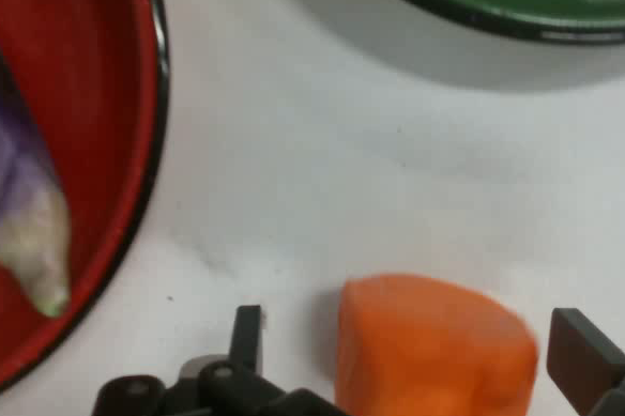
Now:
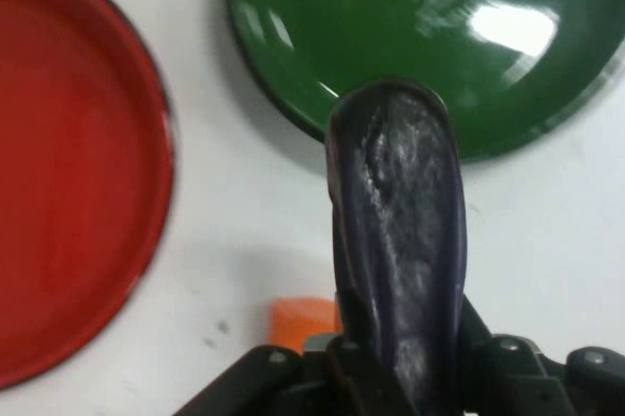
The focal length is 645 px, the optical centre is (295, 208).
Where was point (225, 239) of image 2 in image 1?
[243, 184]
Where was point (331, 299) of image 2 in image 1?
[412, 275]
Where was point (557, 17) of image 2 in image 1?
out of view
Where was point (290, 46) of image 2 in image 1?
out of view
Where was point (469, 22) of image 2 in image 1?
out of view
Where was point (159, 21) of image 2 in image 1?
out of view
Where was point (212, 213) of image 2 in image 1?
[222, 144]
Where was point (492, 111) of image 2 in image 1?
out of view
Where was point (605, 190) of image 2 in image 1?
out of view
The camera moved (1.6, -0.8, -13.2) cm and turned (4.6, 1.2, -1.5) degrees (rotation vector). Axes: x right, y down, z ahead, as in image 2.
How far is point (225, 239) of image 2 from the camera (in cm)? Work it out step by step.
Same point in image 1: (243, 184)
Lens distortion: small
Corrected for the turn = (243, 184) rotated by (-4.6, -1.2, 1.5) degrees = (229, 234)
Parallax in y = 234 - 239 = -5 px, too small to triangulate
Depth by eye: about 36.7 cm
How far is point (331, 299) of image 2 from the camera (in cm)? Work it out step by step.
Same point in image 1: (412, 275)
Lens distortion: small
Corrected for the turn = (412, 275) rotated by (-4.6, -1.2, 1.5) degrees = (397, 330)
Parallax in x = 397 - 331 = 66 px
Pixels from centre = 397 - 295 = 102 px
Depth = (focal length * move right - pixels from centre * move ahead) / parallax = (645 * 1.6 - 102 * (-13.2)) / 66 = (1032 - (-1346.4)) / 66 = 2378.4 / 66 = 36.0 cm
